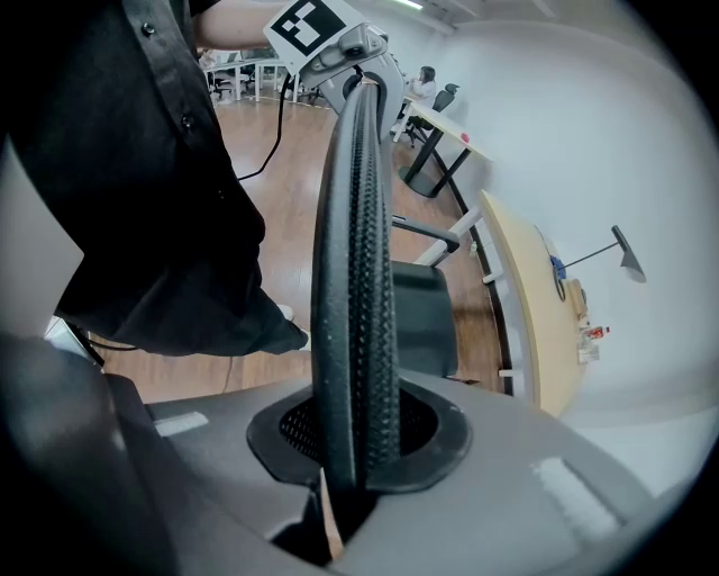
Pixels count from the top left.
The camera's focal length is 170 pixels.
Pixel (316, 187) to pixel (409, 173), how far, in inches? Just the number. 45.0
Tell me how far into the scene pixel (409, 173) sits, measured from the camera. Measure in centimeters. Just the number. 176.4
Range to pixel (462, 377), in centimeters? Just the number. 113.4
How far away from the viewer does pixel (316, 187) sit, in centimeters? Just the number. 134.8
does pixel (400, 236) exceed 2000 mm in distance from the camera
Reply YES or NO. NO
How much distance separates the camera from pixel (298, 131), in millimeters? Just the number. 1650
